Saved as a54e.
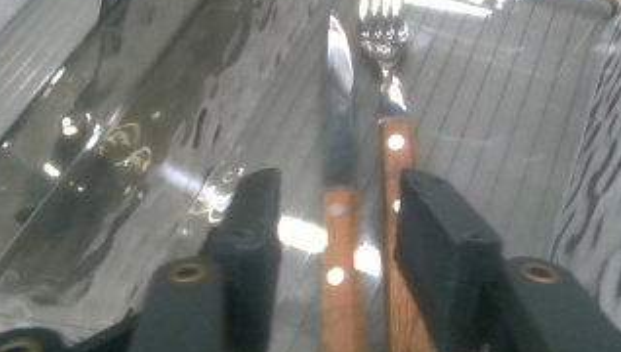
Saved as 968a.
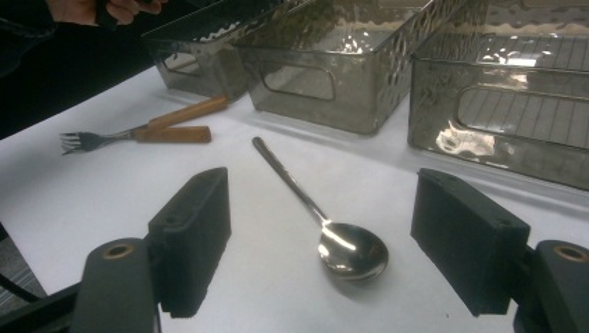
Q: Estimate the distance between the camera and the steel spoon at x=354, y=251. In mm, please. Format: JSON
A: {"answer_mm": 169}
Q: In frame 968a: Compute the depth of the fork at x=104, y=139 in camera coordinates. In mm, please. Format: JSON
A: {"answer_mm": 351}
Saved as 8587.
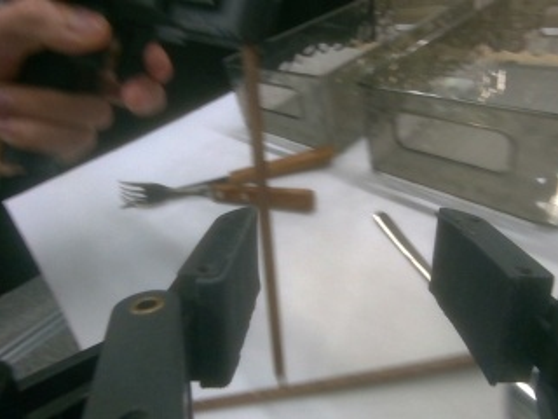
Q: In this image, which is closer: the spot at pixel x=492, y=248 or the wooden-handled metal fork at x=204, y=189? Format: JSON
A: {"answer": "spot at pixel x=492, y=248"}
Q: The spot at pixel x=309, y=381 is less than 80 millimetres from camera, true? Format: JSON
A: {"answer": false}
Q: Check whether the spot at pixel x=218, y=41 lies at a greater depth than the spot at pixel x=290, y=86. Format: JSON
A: {"answer": false}
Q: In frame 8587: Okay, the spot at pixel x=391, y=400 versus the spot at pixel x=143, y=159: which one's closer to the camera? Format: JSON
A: {"answer": "spot at pixel x=391, y=400"}
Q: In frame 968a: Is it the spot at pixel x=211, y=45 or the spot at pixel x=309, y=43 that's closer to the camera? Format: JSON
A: {"answer": "spot at pixel x=211, y=45"}
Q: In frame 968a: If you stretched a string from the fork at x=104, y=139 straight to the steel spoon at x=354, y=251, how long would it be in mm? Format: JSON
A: {"answer_mm": 324}
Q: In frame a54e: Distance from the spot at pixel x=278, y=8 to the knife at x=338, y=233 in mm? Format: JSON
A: {"answer_mm": 109}
